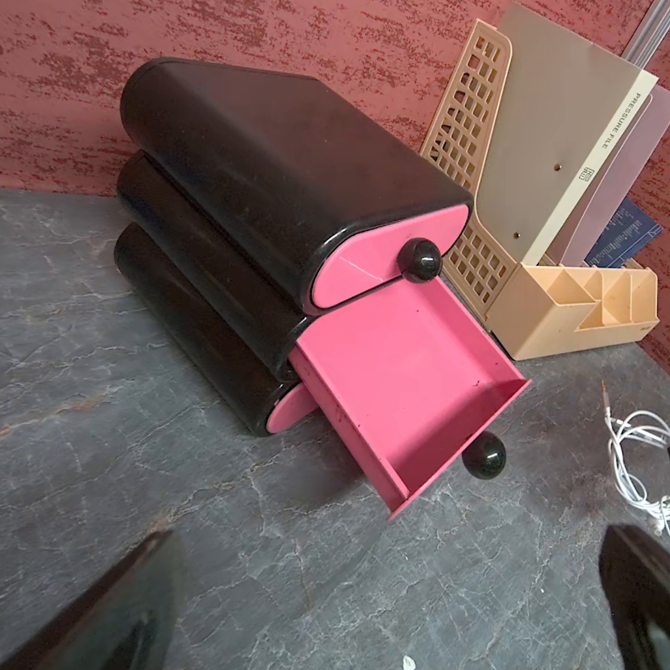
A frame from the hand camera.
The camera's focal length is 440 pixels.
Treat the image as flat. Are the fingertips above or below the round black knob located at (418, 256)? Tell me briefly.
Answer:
The fingertips appear below the round black knob located at (418, 256) in the image.
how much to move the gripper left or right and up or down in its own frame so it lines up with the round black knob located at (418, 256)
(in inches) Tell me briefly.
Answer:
Shift 0.7 in to the right and 0.8 in down.
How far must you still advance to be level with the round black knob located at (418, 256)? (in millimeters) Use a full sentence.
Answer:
For the fingertips to be even with the round black knob located at (418, 256), the arm must advance 215 mm.
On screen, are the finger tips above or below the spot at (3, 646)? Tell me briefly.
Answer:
The finger tips appear above the spot at (3, 646) in the image.
